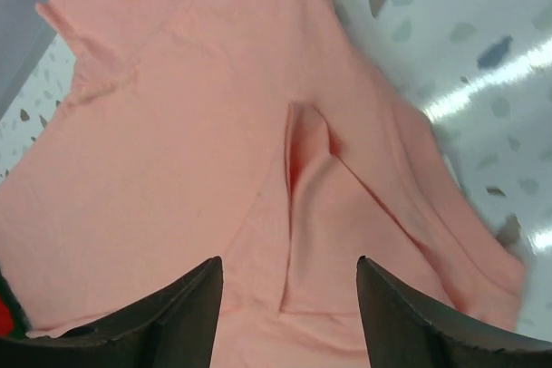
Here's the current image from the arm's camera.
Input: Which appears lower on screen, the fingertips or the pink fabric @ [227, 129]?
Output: the fingertips
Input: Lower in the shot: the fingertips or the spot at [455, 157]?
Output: the fingertips
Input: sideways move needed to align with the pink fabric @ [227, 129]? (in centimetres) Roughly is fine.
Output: left: 5
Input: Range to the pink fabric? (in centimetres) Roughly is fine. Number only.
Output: 29
